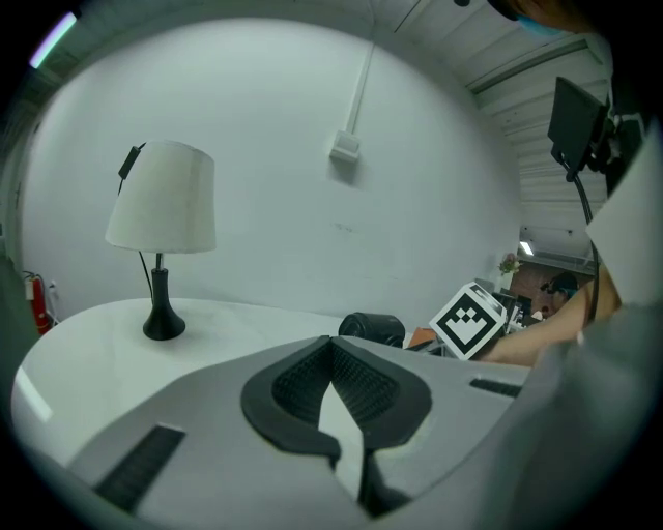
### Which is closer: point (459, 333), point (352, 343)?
point (352, 343)

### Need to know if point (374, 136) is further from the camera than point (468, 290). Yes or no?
yes

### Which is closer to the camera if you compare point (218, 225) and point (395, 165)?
point (218, 225)

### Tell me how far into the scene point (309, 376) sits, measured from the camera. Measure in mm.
79 mm

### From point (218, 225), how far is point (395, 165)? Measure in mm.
668 mm

